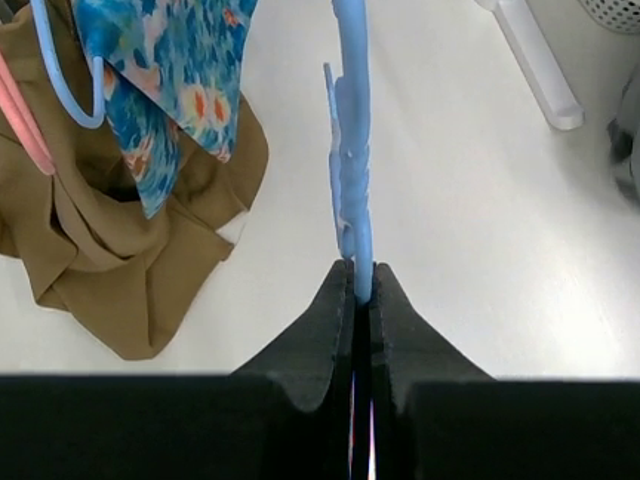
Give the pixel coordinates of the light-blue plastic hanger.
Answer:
(348, 60)

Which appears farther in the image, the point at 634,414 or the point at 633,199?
the point at 633,199

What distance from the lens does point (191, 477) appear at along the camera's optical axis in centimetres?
3.2

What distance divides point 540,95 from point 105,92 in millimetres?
461

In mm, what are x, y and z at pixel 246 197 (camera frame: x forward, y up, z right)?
(554, 41, -68)

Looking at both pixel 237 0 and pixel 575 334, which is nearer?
pixel 237 0

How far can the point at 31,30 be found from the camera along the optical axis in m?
0.262

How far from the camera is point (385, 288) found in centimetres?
12.2

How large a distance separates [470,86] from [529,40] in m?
0.083

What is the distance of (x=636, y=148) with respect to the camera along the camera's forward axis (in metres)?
0.481

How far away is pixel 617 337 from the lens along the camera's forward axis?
0.538m

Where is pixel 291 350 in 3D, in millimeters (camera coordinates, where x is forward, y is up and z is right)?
(90, -17, -4)

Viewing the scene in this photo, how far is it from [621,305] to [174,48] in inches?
18.71

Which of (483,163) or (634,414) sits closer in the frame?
(634,414)

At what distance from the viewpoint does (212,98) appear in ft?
1.136

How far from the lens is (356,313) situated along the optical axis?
0.111 m

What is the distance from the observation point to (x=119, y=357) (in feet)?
1.722

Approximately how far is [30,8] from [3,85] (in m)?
0.036
